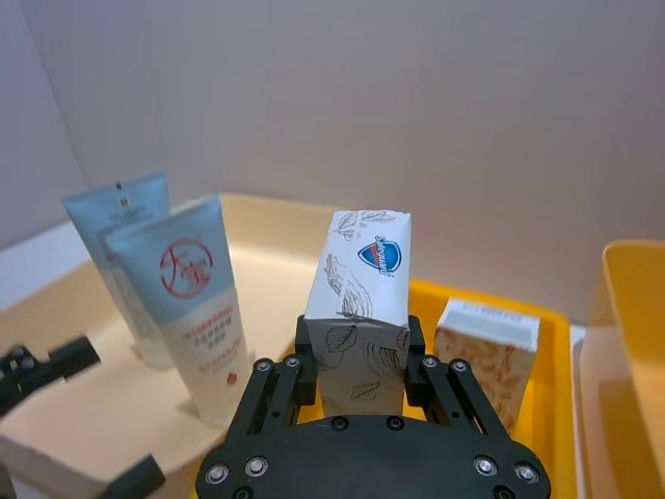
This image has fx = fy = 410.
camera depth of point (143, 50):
51.0 centimetres
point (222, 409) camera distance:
31.3 centimetres
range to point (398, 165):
42.5 centimetres
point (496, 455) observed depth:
10.9 centimetres
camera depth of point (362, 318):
14.1 centimetres
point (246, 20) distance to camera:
42.9 centimetres
